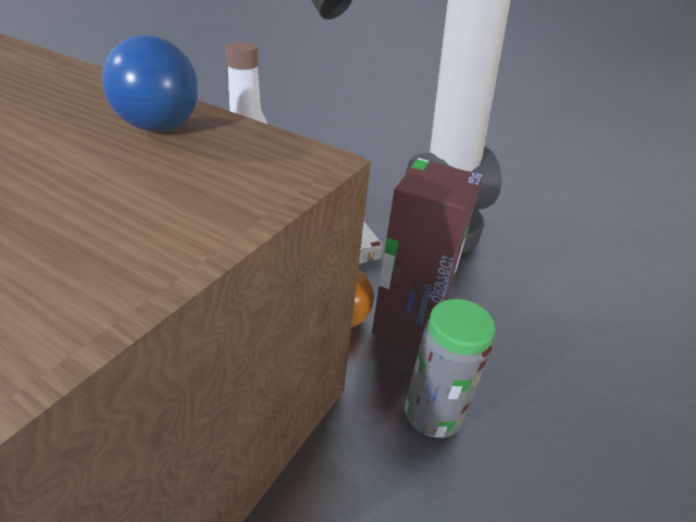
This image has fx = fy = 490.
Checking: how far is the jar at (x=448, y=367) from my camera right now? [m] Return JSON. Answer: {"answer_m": 0.421}
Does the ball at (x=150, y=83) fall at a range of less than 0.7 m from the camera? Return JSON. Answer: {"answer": true}
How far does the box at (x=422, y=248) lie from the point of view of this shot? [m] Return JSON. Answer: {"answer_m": 0.491}
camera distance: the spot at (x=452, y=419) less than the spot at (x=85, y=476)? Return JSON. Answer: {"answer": false}
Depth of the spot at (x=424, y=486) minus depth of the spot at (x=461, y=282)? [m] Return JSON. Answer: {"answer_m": -0.230}
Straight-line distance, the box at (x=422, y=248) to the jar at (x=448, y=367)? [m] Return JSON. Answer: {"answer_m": 0.126}
